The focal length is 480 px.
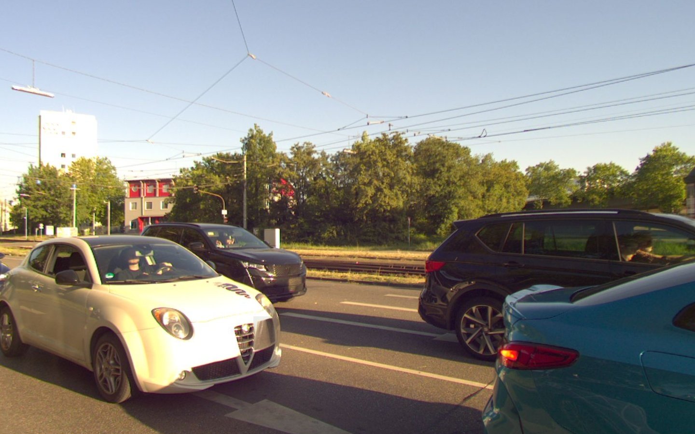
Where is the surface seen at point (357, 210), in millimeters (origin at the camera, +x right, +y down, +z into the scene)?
(982, -586, 48603)

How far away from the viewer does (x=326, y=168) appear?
59018mm

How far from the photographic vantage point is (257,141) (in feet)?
204

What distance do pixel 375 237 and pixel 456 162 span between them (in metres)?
12.0

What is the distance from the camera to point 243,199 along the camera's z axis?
60450mm

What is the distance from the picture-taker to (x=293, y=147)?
5702cm

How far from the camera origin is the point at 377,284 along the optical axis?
13.5 metres

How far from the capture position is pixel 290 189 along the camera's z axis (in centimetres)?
6014

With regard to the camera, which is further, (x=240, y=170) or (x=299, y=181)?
(x=240, y=170)

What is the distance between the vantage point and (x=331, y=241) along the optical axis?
5039 centimetres

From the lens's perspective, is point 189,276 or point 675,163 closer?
point 189,276

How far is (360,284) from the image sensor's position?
547 inches

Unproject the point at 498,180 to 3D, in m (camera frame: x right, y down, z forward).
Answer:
(18.46, -4.32, 61.48)

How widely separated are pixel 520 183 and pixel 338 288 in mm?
55419

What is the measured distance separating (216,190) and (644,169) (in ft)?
209

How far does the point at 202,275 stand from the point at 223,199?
63.8 metres

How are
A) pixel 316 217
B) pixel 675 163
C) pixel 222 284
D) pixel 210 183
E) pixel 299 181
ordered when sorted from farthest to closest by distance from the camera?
1. pixel 675 163
2. pixel 210 183
3. pixel 299 181
4. pixel 316 217
5. pixel 222 284

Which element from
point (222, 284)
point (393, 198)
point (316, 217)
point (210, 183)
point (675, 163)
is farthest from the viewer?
point (675, 163)

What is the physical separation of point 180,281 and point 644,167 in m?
86.4

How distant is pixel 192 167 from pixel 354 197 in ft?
87.3

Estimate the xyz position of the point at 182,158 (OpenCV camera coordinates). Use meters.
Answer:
(-8.93, -3.09, 25.48)

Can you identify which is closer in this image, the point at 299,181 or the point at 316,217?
the point at 316,217

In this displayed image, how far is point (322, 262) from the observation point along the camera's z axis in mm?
25411
